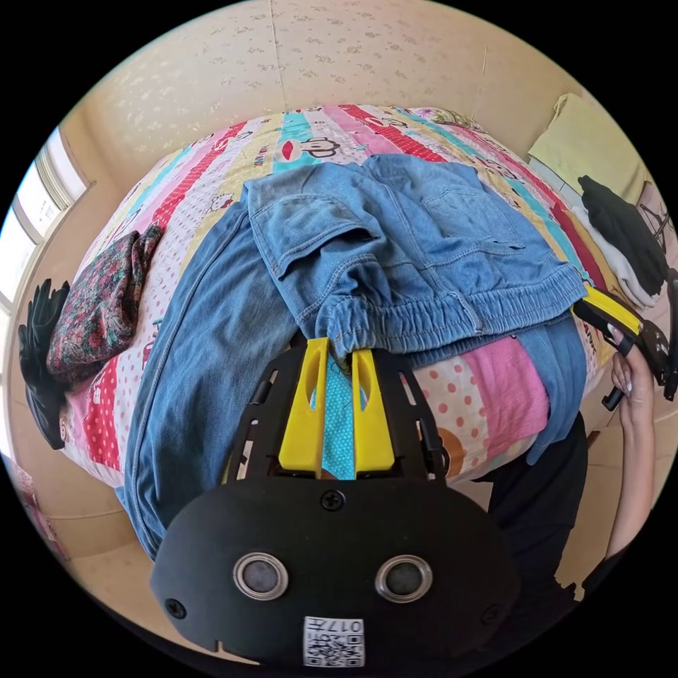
Query: From where this photo was taken, how far away is pixel (x=477, y=290), in cm?
Result: 18.9
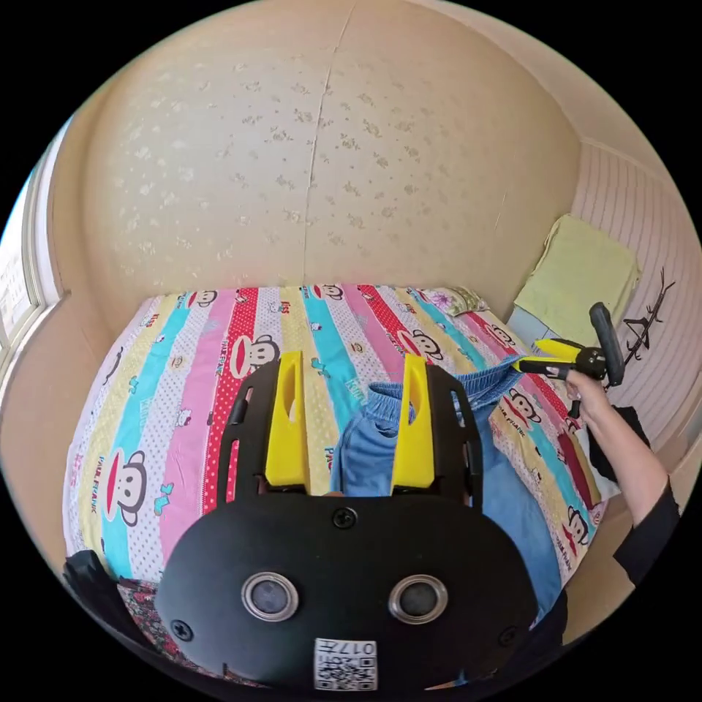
Query: From where this photo was taken, how far away is pixel (x=236, y=327), in cm?
Result: 70.8
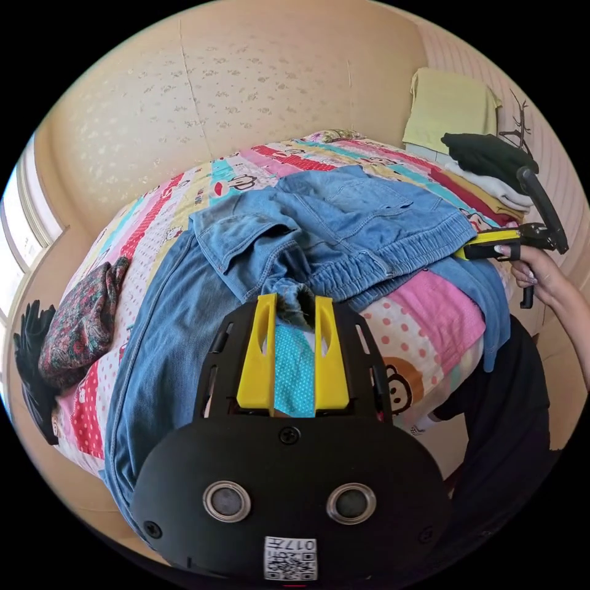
Query: From where this photo was taken, how far away is pixel (x=314, y=212), in cm?
Result: 25.9
